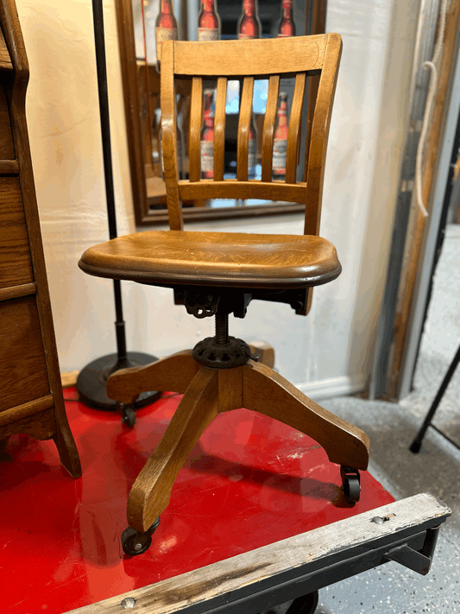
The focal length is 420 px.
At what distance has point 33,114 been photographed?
4.01 feet

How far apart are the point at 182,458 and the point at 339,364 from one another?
1.23 meters

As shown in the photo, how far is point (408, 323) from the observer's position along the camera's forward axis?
178cm

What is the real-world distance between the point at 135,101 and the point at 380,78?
887 millimetres

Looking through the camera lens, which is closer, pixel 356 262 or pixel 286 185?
pixel 286 185

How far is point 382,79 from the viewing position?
60.1 inches

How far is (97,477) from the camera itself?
38.2 inches

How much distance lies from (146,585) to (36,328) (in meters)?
0.51

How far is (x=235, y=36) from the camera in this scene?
1350mm

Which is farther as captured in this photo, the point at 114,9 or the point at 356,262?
the point at 356,262

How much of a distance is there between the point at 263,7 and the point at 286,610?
65.7 inches

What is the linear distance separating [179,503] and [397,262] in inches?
51.1

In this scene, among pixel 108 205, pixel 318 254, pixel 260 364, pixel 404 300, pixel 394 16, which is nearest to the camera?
pixel 318 254

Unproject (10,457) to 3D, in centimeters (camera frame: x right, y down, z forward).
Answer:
(-54, 37, 103)

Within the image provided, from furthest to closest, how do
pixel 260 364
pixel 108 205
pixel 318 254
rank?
pixel 108 205, pixel 260 364, pixel 318 254

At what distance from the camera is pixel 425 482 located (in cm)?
149

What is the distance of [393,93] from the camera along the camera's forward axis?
5.09ft

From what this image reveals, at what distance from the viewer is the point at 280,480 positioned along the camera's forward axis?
0.96m

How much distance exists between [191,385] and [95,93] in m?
0.94

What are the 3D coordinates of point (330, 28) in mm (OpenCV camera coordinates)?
(339, -936, 1412)

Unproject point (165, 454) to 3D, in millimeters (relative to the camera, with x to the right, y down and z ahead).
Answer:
(-123, 280, 799)

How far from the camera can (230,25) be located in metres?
1.33

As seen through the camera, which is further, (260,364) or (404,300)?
(404,300)
